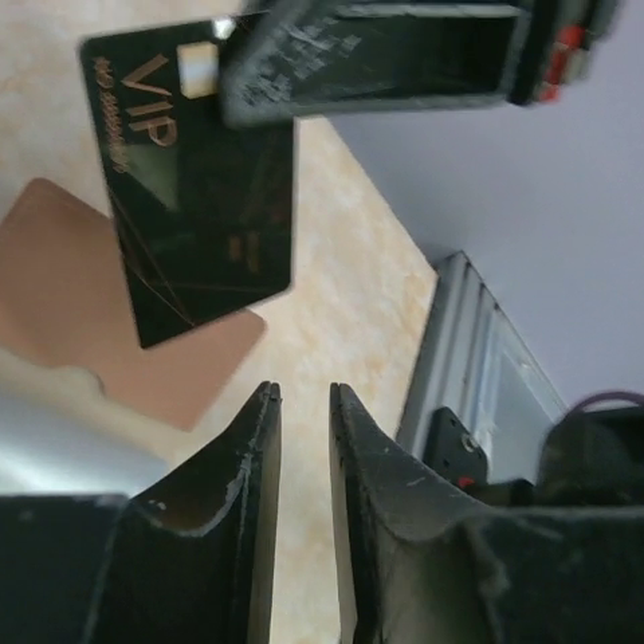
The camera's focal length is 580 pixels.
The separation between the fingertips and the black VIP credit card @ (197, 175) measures 0.062 m.
